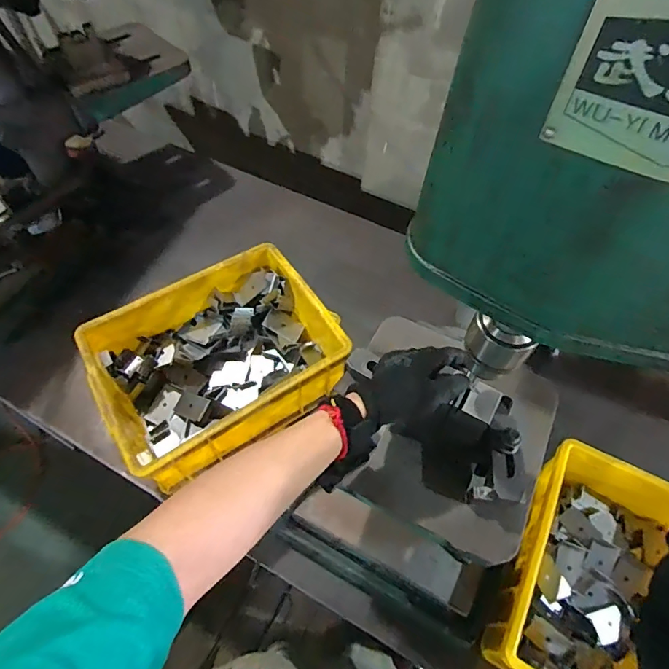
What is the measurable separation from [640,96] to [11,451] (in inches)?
66.35

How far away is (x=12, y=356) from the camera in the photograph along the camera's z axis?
918 mm

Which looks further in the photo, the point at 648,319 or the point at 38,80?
the point at 38,80

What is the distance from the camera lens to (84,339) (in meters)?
0.631

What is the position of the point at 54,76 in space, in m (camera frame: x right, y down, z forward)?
(-0.544, -0.500, 0.868)

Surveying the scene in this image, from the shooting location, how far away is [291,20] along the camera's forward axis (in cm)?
119.9

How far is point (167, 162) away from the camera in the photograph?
1.165 metres

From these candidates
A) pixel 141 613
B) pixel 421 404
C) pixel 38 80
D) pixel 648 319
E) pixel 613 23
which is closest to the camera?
pixel 613 23

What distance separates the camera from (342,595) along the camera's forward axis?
2.274ft

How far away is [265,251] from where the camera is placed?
29.58 inches

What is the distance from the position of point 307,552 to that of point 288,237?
815 millimetres

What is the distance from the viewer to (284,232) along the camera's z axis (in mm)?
1224

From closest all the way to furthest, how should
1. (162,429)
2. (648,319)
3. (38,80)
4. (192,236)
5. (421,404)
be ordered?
1. (648,319)
2. (421,404)
3. (162,429)
4. (38,80)
5. (192,236)

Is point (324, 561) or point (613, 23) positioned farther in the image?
point (324, 561)

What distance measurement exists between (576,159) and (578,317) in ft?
0.258

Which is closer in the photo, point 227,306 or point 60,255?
point 227,306

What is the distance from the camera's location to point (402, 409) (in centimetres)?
41.8

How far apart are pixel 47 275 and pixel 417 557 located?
2.904 feet

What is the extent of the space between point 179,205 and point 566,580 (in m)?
1.134

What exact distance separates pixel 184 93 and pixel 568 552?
1714 millimetres

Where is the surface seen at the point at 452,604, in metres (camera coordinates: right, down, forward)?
(0.168, 0.383, 0.633)

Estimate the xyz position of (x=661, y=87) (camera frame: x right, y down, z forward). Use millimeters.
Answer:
(98, -74, 134)

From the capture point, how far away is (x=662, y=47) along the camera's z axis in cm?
12.9
